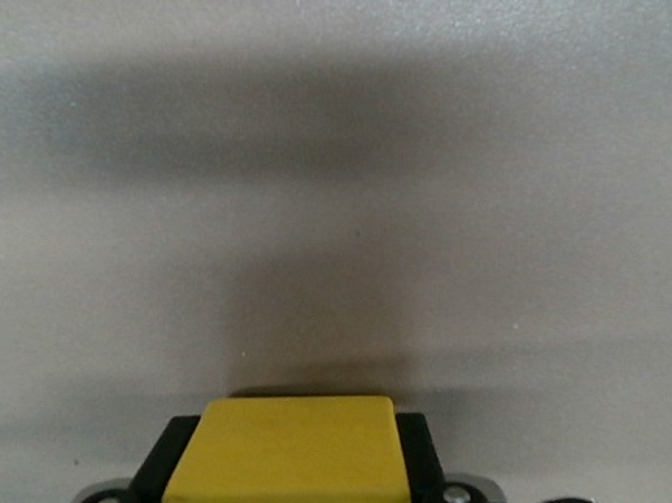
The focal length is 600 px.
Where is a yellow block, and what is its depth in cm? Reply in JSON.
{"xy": [284, 492], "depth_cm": 11.0}
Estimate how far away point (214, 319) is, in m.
0.160
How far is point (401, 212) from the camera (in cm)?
14.8
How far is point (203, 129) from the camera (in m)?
0.146
